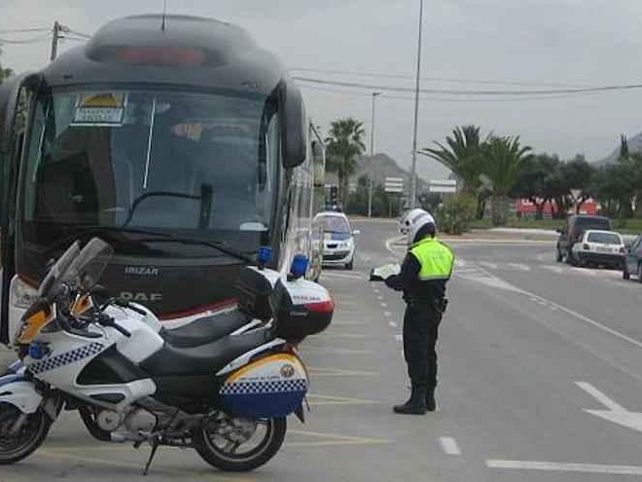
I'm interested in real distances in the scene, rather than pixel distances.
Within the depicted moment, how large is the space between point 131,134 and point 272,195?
4.58 ft

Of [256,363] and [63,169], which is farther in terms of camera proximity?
[63,169]

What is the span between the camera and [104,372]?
7.57m

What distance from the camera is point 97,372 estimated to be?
7.56 m

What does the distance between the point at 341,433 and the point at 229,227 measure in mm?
2174

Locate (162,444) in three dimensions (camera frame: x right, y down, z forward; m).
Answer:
(-1.03, 1.32, 7.75)

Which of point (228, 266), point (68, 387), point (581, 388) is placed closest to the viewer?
point (68, 387)

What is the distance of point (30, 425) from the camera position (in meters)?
7.79

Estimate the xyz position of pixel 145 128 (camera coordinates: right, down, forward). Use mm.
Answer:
(-1602, -1030, 10896)

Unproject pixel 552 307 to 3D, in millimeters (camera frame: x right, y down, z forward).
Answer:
(4696, 1345, 24569)

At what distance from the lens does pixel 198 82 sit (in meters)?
11.1

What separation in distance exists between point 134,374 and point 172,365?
25 cm

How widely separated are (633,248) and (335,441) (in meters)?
30.2

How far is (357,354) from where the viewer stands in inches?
593

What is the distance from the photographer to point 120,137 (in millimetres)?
10849

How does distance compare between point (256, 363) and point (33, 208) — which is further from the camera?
point (33, 208)

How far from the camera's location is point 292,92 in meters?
11.3

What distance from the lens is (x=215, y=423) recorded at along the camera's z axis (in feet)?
25.7

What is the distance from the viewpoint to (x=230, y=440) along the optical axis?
7902 millimetres

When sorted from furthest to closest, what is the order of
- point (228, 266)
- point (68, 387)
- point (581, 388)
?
point (581, 388), point (228, 266), point (68, 387)

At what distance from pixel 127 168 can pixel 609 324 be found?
12.8 metres

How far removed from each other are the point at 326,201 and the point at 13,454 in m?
32.1

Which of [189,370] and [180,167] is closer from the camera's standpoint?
[189,370]
